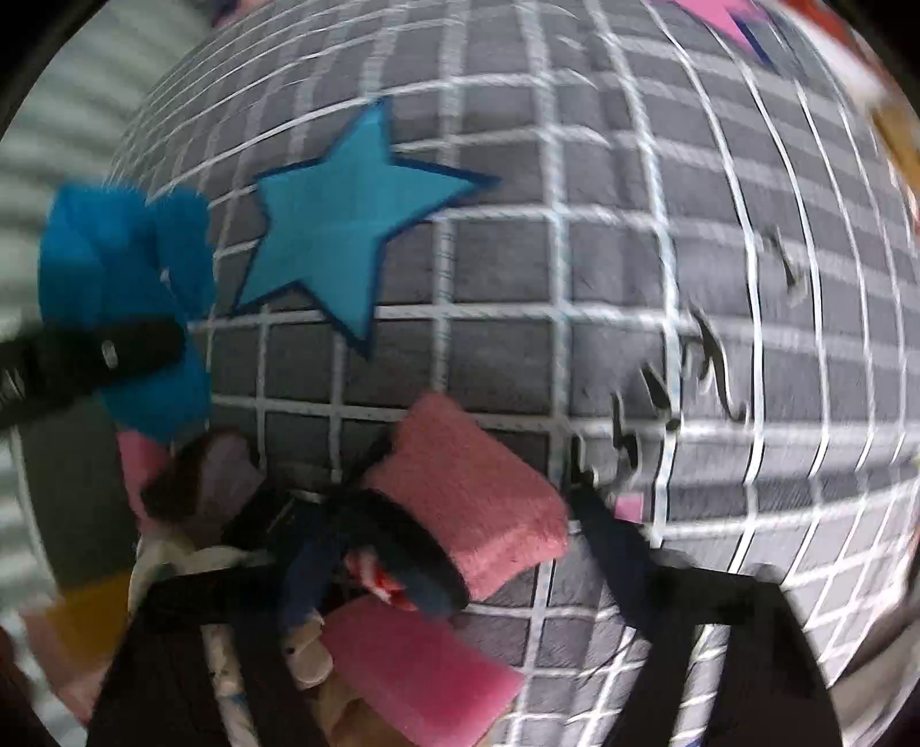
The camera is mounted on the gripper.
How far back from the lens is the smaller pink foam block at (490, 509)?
9.6 centimeters
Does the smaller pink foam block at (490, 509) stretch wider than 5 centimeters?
No
